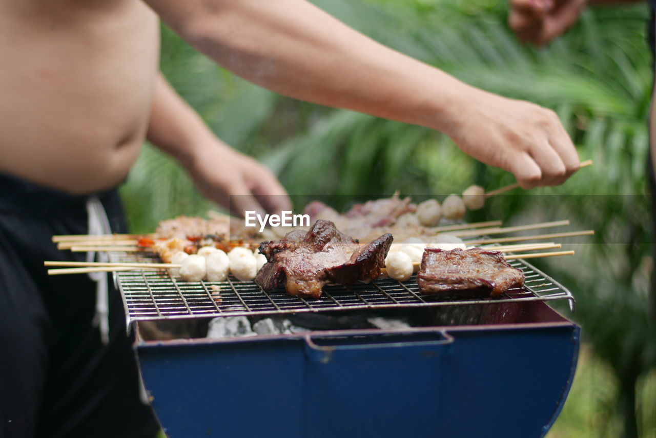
Camera distance of the grill handle?
[a] 72.9 cm
[b] 43.7 cm
[c] 26.2 cm
a

Before I go further, how long is the metal grill grate?
[a] 27.8 cm
[b] 41.4 cm
b

Kindly provide the distance between the grill handle seen at <377, 347> and the metal grill grate seen at <254, 299>.
[a] 31.0 cm
[b] 14.9 cm
b

Give an estimate of the overall length of the grill handle.
[a] 1.8 cm
[b] 12.1 cm
[c] 6.3 cm
[d] 3.3 cm
b

Work out how long the white meatball seen at <447, 242> is.
[a] 1.7 cm
[b] 3.6 cm
b

